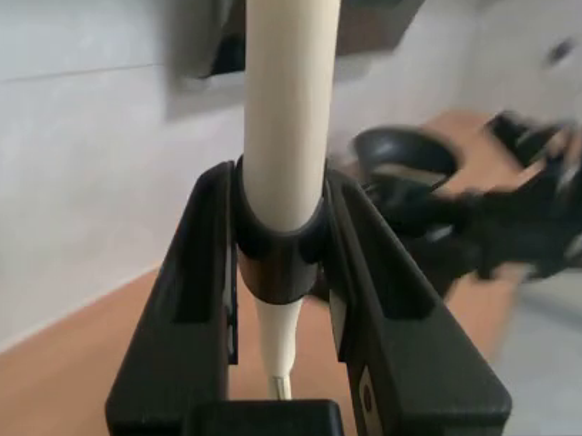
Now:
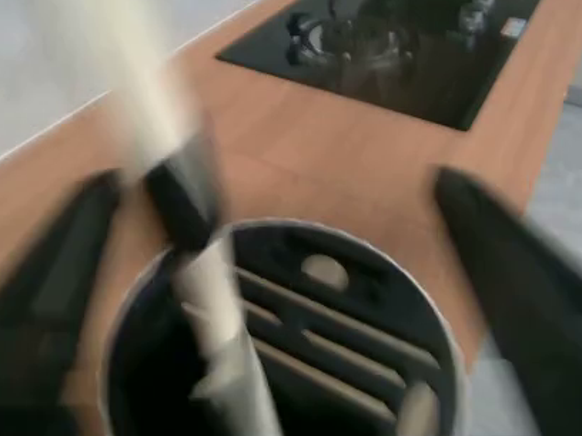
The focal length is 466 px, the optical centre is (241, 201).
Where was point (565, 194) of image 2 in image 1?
[538, 393]
